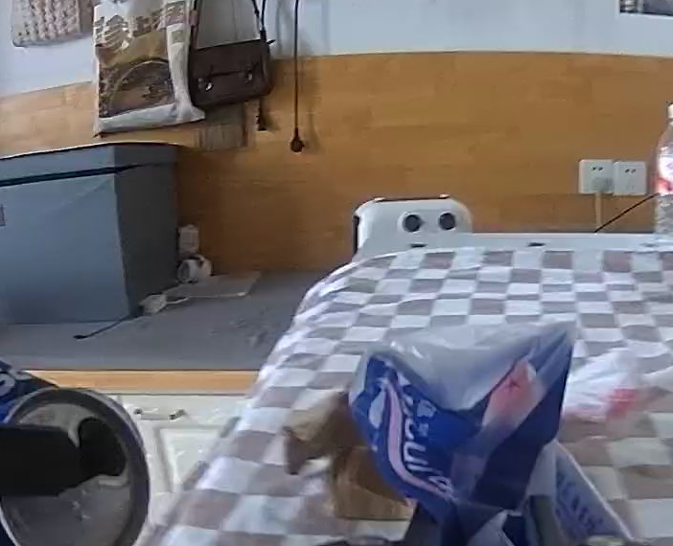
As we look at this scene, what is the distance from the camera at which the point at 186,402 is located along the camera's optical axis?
4.368 ft

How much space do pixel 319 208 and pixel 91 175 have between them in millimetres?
583

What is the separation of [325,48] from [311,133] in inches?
8.41

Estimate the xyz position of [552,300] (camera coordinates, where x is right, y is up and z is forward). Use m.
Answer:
(0.234, -0.029, 0.752)

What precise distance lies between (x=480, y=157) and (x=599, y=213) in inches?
12.77

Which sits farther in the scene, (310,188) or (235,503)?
(310,188)

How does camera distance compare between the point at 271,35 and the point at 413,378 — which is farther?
the point at 271,35

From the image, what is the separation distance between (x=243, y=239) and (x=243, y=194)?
0.116 meters

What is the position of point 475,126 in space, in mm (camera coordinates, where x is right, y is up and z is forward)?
(325, 357, 1684)

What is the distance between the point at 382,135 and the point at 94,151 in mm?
686

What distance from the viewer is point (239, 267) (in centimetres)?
185.4

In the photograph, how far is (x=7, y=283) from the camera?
1.568 meters

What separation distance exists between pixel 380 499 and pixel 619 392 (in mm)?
148

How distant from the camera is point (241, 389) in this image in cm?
127.6

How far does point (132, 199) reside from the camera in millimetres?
1565

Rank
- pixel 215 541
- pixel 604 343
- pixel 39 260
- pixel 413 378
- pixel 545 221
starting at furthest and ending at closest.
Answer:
pixel 545 221, pixel 39 260, pixel 604 343, pixel 215 541, pixel 413 378

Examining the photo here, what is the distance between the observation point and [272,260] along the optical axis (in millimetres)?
1835

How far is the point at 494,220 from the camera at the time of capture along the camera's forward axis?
1.723 metres

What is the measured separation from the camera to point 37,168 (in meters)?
1.492

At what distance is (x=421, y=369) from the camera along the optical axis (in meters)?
0.145

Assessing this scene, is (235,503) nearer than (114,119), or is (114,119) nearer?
(235,503)

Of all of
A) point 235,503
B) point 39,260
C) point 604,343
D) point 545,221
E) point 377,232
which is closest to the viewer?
point 235,503

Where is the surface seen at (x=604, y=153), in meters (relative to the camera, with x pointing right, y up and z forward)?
(0.642, 0.301, 1.641)
